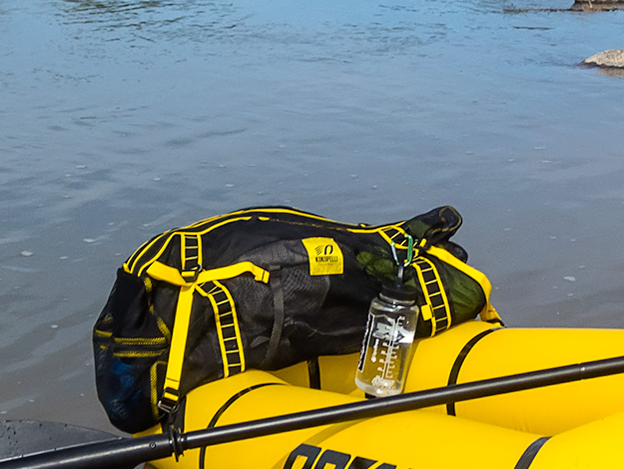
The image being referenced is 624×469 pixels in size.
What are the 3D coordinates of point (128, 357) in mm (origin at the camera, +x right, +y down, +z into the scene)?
(-488, 329, 3330)

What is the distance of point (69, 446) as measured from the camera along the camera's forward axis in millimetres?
2980

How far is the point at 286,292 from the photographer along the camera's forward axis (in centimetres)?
333

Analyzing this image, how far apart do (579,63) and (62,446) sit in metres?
6.56

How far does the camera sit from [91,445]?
2.95m

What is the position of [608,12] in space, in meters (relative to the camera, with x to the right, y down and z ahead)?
(2.64, -1.97, 10.74)

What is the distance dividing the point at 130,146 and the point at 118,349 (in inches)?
135

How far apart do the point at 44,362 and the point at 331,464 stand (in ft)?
5.64

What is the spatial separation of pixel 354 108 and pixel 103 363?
4310 mm

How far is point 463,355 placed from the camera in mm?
3280

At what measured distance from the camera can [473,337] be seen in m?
3.33

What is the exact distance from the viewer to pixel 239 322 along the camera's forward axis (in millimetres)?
3281

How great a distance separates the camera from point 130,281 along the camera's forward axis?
337 centimetres

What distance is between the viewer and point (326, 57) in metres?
8.84

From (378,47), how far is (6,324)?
5.21 meters

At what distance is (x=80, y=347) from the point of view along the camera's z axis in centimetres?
435

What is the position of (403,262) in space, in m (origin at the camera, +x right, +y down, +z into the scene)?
(0.26, 0.08, 3.43)
